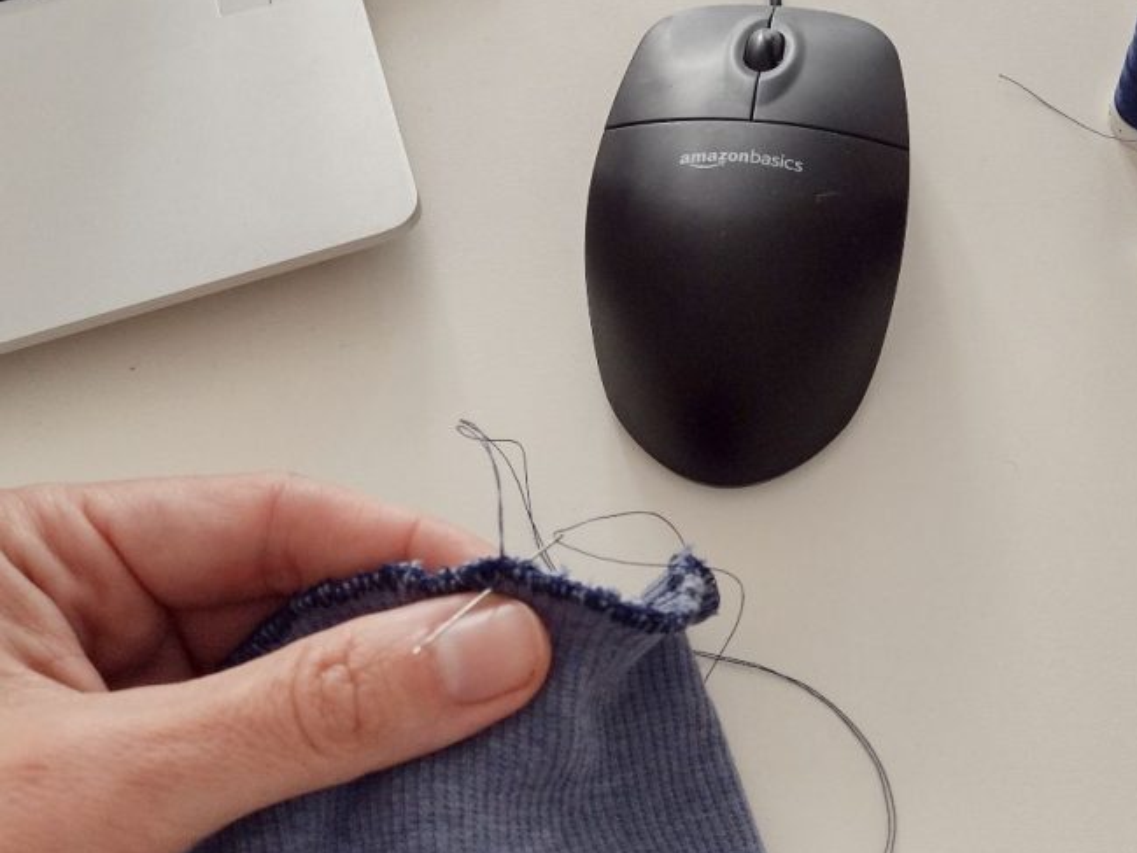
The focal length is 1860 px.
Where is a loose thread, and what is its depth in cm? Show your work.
Position in the image: (717, 659)
Opposite edges: (458, 422), (896, 832)
Span in the image = √((896 - 458)² + (832 - 422)²) = 600 px
Physical span ≈ 12.5 cm
Depth = focal length × physical span / span in the image = 1860 × 12.5 / 600 = 38.8 cm
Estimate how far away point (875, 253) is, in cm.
37.2
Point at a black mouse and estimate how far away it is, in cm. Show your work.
Position in the image: (747, 235)
Opposite edges: (712, 482), (778, 9)
Span in the image = √((778 - 712)² + (482 - 9)²) = 478 px
Physical span ≈ 9.6 cm
Depth = focal length × physical span / span in the image = 1860 × 9.6 / 478 = 37.4 cm
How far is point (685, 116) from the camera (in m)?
0.39
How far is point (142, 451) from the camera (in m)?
0.40
